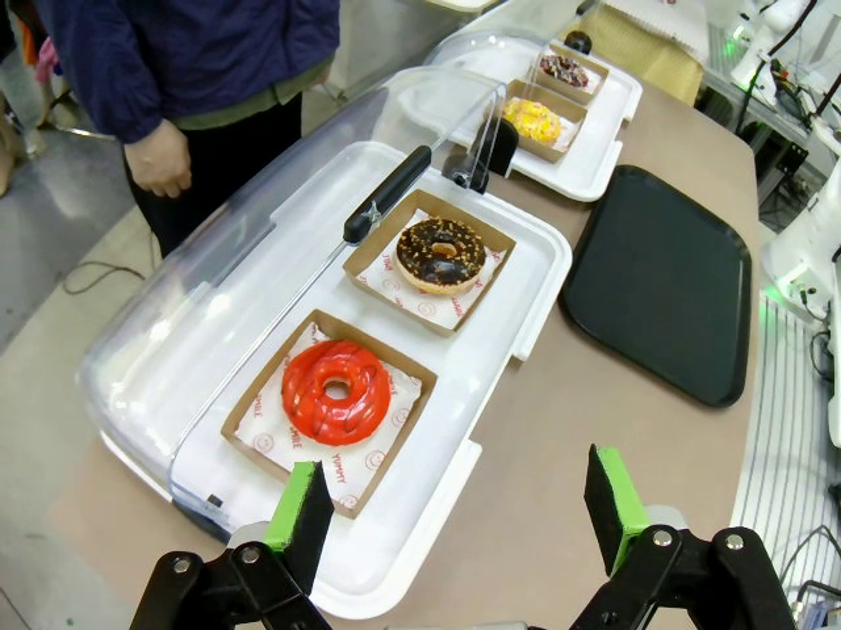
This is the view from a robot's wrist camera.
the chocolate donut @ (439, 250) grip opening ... 9.2 cm
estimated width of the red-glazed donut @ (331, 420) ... 9.0 cm
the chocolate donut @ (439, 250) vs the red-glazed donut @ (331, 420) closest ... the red-glazed donut
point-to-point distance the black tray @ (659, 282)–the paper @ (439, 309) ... 29.8 cm
